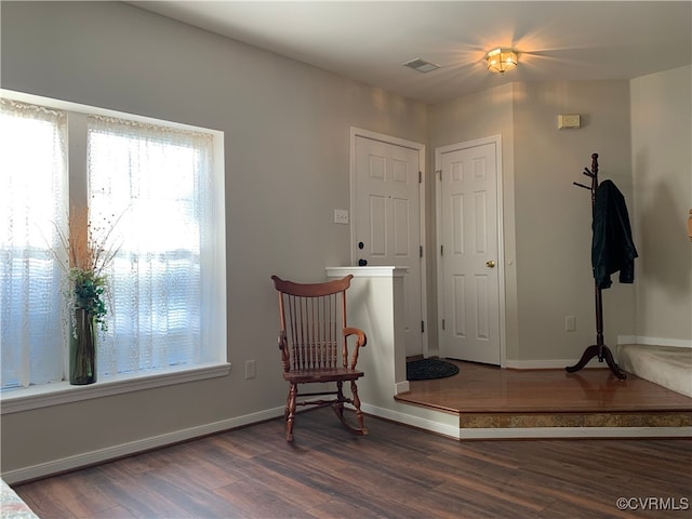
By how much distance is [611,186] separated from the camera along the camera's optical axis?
3918 mm

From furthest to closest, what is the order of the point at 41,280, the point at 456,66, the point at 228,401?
the point at 456,66
the point at 228,401
the point at 41,280

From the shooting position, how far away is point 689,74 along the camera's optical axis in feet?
13.1

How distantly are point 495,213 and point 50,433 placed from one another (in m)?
3.71

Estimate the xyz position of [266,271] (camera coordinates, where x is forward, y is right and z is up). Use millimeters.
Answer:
(3568, -571, -89)

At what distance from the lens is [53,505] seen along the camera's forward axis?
2279 millimetres

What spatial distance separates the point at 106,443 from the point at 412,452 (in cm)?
174

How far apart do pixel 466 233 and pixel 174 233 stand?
2.68 metres

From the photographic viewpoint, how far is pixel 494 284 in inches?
176

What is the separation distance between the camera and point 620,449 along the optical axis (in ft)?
9.34

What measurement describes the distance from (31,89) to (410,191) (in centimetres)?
314

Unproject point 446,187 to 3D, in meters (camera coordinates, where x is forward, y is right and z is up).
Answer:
(4.87, 0.98, 0.70)

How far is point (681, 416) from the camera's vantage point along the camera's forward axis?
9.89 ft

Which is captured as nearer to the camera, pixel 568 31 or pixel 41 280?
pixel 41 280

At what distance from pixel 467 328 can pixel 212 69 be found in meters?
3.09

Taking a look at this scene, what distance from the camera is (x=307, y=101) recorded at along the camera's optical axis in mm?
3885

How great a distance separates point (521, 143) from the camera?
4363 mm

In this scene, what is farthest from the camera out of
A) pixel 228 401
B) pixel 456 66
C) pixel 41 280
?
pixel 456 66

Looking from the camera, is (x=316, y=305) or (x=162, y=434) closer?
(x=162, y=434)

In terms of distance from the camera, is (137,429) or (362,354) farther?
(362,354)

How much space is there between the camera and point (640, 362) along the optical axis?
3.85m

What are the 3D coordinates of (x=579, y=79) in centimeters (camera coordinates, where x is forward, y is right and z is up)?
(430, 202, 156)

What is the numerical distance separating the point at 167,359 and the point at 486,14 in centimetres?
297
